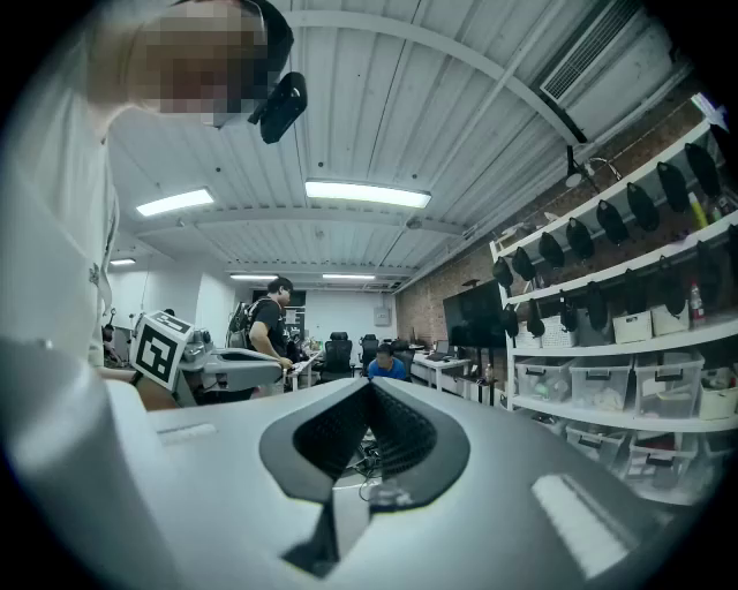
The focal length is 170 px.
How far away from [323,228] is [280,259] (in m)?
1.714

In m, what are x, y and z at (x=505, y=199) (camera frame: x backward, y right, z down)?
(-1.813, 1.781, -1.228)

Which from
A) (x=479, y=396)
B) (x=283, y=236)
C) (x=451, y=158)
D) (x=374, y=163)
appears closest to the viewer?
(x=451, y=158)

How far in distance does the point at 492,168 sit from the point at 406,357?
2.625 m

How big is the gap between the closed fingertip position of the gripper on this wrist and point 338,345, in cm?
323.9

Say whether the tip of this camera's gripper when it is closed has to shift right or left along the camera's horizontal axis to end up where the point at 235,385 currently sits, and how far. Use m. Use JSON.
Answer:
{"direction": "left", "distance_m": 0.146}

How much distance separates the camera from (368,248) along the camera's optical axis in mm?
3353

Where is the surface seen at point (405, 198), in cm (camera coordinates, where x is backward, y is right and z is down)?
(-150.7, 31.9, -88.0)

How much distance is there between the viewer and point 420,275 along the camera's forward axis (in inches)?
150.11

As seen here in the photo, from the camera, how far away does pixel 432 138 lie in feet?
3.872

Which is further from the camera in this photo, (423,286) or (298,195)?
(423,286)

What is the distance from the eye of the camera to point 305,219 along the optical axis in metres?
2.044

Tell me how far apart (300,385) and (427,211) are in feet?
13.249

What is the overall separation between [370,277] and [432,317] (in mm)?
1622

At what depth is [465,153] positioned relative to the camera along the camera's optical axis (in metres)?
1.291

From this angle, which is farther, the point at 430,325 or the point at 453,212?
the point at 430,325

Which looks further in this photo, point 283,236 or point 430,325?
point 430,325

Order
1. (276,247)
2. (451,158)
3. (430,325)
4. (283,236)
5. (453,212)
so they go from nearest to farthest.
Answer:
(451,158)
(453,212)
(283,236)
(276,247)
(430,325)

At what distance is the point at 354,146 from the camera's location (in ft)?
4.227

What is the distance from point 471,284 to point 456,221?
43.37 inches

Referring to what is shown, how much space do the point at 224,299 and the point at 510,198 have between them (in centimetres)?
577.0

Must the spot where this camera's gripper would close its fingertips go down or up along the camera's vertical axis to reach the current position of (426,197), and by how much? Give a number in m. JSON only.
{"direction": "up", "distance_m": 0.943}

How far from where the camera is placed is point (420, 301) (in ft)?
13.364

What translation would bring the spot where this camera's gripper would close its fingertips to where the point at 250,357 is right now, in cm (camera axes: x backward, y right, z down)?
(-10.4, -16.4, 4.0)

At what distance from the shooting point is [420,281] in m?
4.100

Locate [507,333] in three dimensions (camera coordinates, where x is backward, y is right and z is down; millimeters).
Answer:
(-1180, 1104, 334)

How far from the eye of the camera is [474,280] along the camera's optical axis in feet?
6.188
